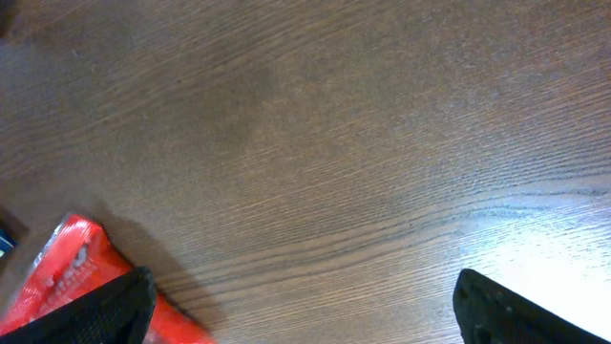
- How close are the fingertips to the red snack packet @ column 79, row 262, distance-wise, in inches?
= 9.9
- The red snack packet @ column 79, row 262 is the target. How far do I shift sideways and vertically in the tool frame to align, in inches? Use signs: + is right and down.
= [-7.4, 4.2]
